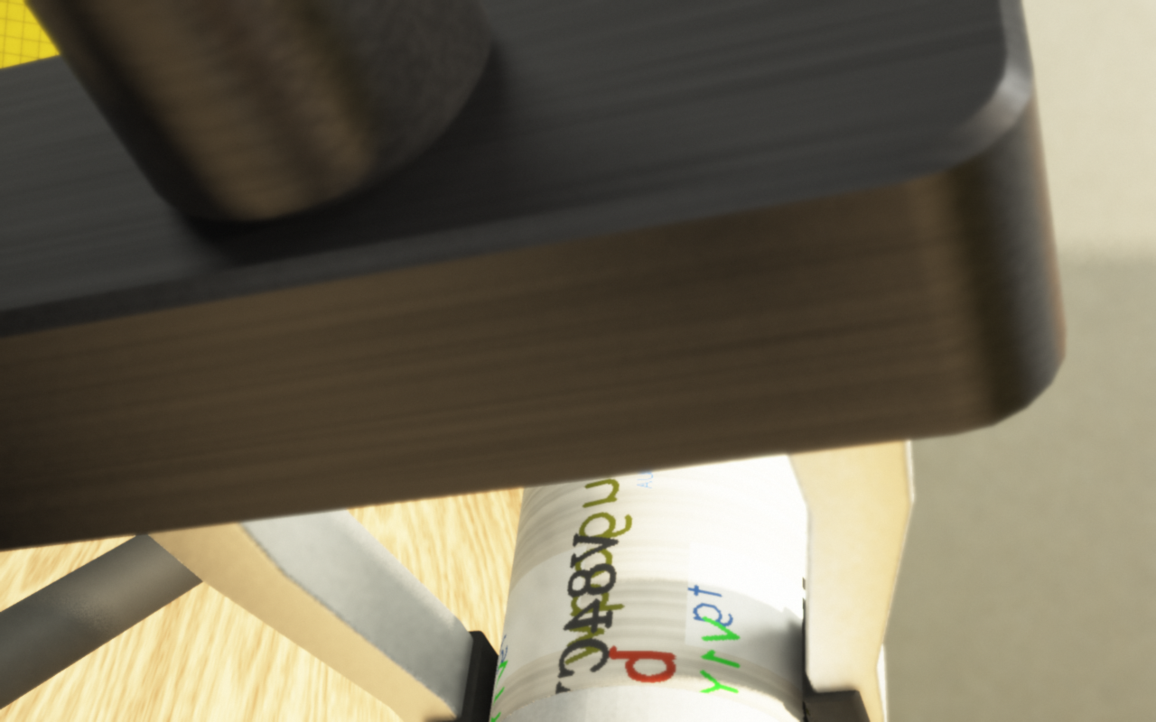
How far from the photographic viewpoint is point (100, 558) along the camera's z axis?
42.3cm

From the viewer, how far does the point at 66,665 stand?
1.315ft

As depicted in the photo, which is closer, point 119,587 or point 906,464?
point 906,464

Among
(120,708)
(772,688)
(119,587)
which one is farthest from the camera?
(120,708)

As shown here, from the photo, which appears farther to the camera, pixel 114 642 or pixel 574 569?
pixel 114 642

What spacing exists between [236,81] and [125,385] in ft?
0.146

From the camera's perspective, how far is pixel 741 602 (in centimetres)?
25.6

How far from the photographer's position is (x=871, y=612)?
0.227 metres

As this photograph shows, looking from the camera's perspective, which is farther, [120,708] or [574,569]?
[120,708]

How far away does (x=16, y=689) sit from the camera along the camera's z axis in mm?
384

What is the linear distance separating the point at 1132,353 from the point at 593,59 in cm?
218.7

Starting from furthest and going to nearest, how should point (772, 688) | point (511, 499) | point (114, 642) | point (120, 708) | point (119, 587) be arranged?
point (511, 499) > point (114, 642) > point (120, 708) > point (119, 587) > point (772, 688)

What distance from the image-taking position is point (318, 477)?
7.22 inches

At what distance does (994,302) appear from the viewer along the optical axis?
15.3 centimetres

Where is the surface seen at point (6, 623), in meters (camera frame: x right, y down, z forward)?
(-0.147, 0.068, 0.388)

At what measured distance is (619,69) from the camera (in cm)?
16.2

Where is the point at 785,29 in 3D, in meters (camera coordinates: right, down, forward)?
(0.022, -0.035, 0.158)

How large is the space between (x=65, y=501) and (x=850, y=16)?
0.374 ft

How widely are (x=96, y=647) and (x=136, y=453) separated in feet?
0.819

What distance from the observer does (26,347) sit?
170mm

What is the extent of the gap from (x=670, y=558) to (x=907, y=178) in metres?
0.130

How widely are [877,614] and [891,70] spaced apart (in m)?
0.105

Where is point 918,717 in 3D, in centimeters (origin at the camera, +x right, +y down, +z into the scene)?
(55.3, 58.0, 245.0)
